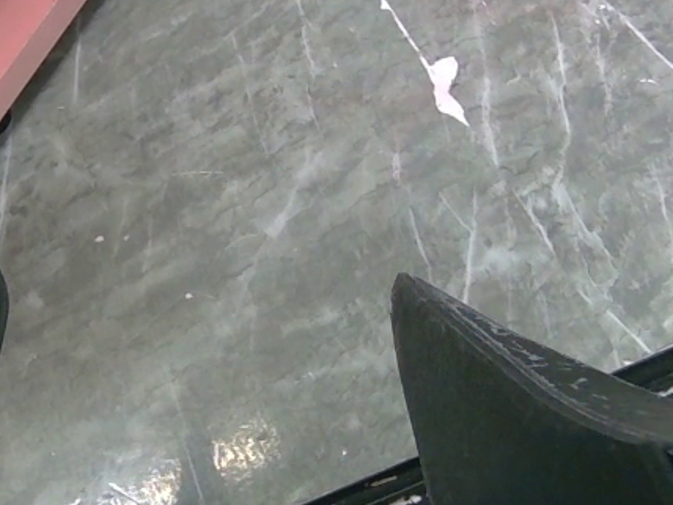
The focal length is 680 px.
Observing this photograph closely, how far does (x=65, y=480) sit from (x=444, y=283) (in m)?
0.15

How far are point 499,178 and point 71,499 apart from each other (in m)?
0.19

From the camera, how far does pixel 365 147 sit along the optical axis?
0.890 feet

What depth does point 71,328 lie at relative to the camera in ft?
0.81

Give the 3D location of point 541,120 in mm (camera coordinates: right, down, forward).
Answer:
(77, -51, 274)

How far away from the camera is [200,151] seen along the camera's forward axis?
0.27m

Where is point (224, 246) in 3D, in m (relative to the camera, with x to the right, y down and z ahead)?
(-0.043, -0.002, 0.257)

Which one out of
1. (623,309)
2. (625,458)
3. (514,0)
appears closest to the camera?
(625,458)

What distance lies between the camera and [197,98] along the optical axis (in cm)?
28.1

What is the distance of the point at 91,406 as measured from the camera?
0.23 meters

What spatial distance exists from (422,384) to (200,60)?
0.20 meters

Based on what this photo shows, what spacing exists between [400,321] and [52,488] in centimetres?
15.0

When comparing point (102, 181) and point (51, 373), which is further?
point (102, 181)

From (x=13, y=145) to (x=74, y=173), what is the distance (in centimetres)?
3.4

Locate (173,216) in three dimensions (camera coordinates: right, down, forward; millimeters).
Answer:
(-64, -14, 262)

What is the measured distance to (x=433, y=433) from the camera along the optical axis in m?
0.13

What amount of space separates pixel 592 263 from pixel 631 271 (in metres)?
0.01

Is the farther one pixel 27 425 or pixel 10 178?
pixel 10 178

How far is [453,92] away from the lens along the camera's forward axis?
0.918ft

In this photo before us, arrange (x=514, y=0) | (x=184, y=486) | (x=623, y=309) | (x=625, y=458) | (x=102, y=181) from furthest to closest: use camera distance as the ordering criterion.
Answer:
(x=514, y=0) > (x=102, y=181) > (x=623, y=309) > (x=184, y=486) > (x=625, y=458)

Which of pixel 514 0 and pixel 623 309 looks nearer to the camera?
pixel 623 309

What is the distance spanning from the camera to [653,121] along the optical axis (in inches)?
10.73

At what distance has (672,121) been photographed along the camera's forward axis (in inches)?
10.73
